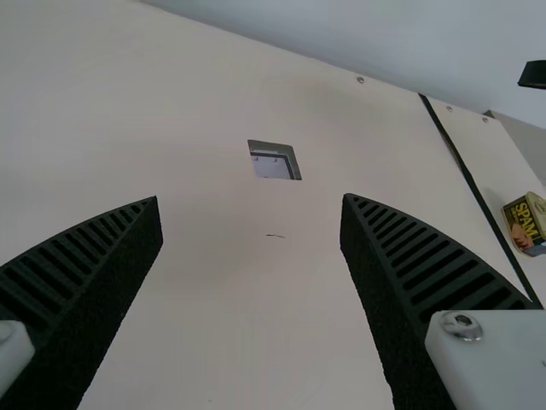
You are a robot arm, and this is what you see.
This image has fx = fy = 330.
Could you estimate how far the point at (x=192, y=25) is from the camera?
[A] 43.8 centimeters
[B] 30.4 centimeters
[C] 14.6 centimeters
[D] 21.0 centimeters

A

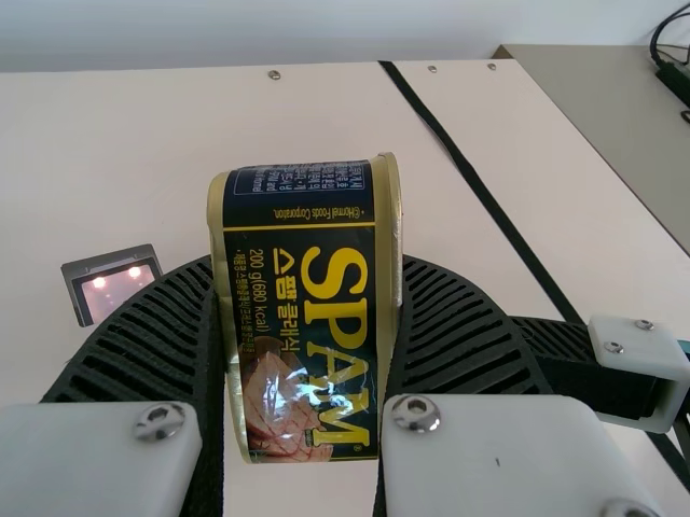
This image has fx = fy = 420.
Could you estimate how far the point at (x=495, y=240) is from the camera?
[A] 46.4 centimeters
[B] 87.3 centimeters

A

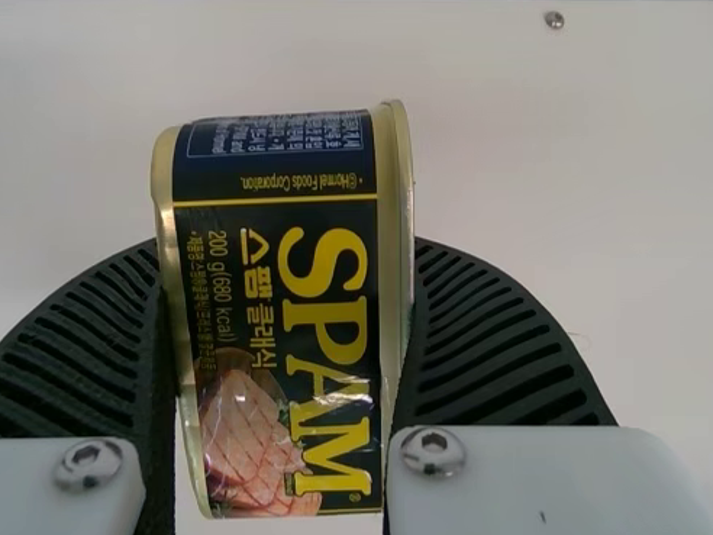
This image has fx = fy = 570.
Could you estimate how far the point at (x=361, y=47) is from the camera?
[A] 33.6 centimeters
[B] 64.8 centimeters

A

